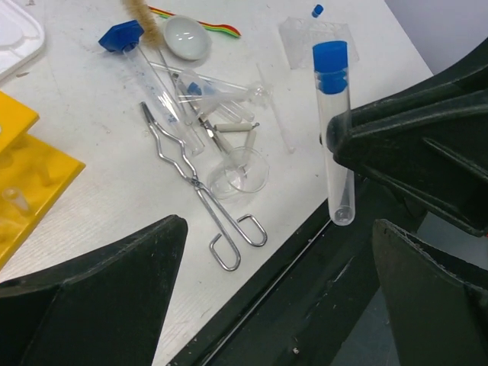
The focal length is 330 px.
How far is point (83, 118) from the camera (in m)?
0.376
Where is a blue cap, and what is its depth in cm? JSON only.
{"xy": [120, 37], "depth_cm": 38.1}
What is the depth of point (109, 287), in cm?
8.6
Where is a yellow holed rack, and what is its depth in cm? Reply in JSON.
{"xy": [22, 171], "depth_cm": 32.4}
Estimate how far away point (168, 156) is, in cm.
41.6
